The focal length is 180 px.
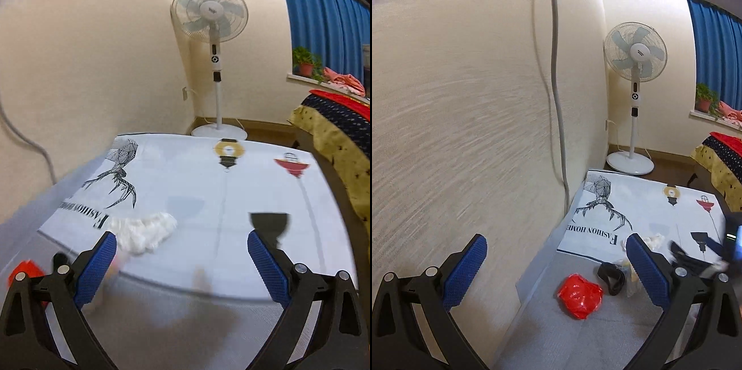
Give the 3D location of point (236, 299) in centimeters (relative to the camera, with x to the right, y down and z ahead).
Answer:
(5.1, 11.2, 13.9)

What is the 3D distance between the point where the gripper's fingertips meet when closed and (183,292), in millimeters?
74

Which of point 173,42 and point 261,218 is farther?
point 173,42

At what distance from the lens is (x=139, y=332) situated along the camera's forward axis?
117 mm

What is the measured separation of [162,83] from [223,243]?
738mm

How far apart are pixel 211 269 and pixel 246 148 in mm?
258

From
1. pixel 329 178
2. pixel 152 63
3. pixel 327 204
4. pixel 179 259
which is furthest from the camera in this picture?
pixel 152 63

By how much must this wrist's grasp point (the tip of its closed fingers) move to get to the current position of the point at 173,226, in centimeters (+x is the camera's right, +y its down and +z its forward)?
(-1.3, 1.2, 8.1)

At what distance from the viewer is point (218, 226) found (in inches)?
8.50

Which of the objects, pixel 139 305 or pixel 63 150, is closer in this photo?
pixel 139 305

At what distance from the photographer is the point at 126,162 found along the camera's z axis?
36.9 cm

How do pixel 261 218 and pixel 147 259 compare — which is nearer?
pixel 147 259

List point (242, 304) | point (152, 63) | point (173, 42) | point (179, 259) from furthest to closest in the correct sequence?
point (173, 42), point (152, 63), point (179, 259), point (242, 304)

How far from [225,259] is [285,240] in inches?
3.12

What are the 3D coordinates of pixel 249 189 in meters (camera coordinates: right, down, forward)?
(0.100, 0.006, 0.261)

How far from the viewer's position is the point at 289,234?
18.6 centimetres

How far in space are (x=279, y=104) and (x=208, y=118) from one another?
60.0 cm

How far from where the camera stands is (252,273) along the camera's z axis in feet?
0.520

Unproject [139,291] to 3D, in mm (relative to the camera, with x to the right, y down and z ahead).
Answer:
(-47, 112, 154)

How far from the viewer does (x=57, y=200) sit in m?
0.264

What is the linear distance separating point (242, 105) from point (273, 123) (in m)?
0.302

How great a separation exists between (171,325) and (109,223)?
16.5 cm

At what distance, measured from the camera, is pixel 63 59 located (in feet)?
0.697

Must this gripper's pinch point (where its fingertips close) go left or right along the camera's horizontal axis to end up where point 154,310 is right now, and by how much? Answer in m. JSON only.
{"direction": "left", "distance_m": 0.028}

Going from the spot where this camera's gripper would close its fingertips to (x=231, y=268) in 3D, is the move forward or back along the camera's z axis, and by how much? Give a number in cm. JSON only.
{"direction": "forward", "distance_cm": 3.9}

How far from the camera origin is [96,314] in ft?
0.420

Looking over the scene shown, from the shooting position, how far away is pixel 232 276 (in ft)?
0.527
